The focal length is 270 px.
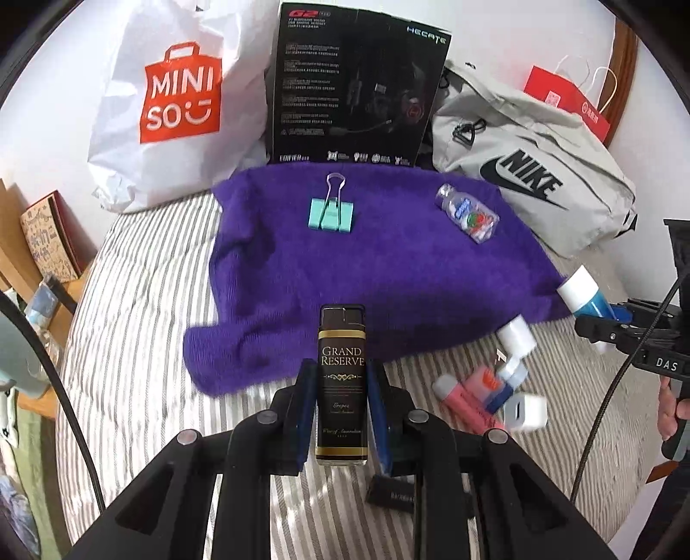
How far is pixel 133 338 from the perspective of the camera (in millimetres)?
170

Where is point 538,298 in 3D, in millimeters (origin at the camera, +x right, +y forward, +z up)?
(182, 195, 1)

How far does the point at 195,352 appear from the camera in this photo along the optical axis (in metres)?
0.133

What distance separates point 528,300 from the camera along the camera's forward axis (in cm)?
19.1

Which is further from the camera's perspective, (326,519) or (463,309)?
(463,309)

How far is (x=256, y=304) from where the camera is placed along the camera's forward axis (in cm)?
17.6

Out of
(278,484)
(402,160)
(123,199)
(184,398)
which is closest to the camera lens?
(278,484)

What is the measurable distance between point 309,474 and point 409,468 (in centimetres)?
10.4

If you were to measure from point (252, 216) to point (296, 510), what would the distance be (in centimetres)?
23.2

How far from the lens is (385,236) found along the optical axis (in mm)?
259

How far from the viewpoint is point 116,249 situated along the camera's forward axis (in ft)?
0.714

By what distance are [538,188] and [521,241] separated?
97 mm

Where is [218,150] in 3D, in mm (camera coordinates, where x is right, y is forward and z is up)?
(-132, 232, 161)

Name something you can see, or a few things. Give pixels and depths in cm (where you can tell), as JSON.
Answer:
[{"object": "big fuzzy purple towel", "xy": [388, 276], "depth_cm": 22.9}, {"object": "mint green binder clip", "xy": [331, 212], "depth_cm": 24.8}, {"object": "striped bed", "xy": [142, 345], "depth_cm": 16.7}, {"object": "small clear plastic bottle", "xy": [468, 213]}]

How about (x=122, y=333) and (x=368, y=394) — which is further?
(x=122, y=333)

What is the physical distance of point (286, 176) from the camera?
26.3 cm

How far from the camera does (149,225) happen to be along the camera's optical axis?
24.2cm

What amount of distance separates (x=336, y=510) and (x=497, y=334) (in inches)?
7.45
